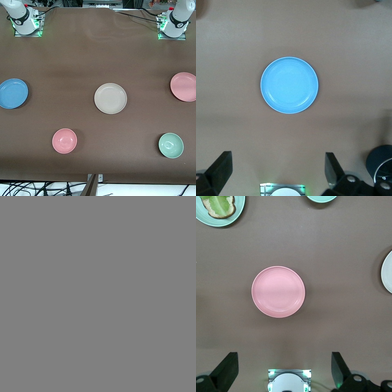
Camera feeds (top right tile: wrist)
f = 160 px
Does the hand's line of travel pass the blue plate at (289, 84) at a distance of 0.048m or less?
Answer:
No.
Along the approach direction, how far is the blue plate at (289, 84) past the fingertips in metres? Answer in a sentence.
Answer:
It's 0.412m.
